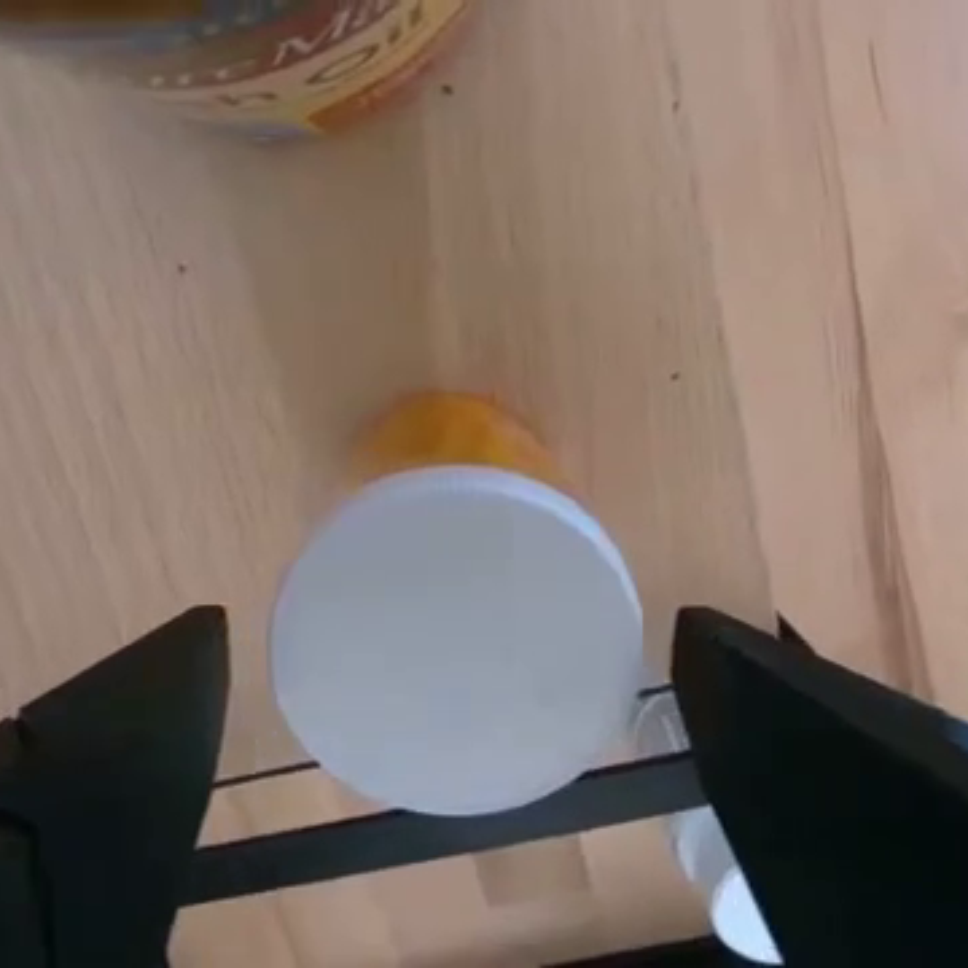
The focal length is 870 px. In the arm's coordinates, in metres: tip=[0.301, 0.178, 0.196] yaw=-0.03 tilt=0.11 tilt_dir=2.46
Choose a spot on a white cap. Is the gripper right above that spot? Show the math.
White cap: at (458, 606)
Spot straight below the gripper: (462, 638)
Gap right in the image ≈ 0.000 m
Gap up in the image ≈ 0.008 m
Image right, in the arm's axes = (cos(yaw), sin(yaw)) = (cos(-0.03), sin(-0.03)) = (1.000, -0.030)
Image up, in the arm's axes = (-sin(yaw), cos(yaw)) = (0.030, 1.000)
Move = gap right × image right + gap up × image up = 0.000 × (1.000, -0.030) + 0.008 × (0.030, 1.000) = (0.000, 0.008) m
Goal = tip + move = (0.301, 0.178) + (0.000, 0.008) = (0.301, 0.186) m
Distance to move = √(0.000² + 0.008²) = 0.008 m
Lined up (within 0.02 m)? 0.008 < 0.02, so yes
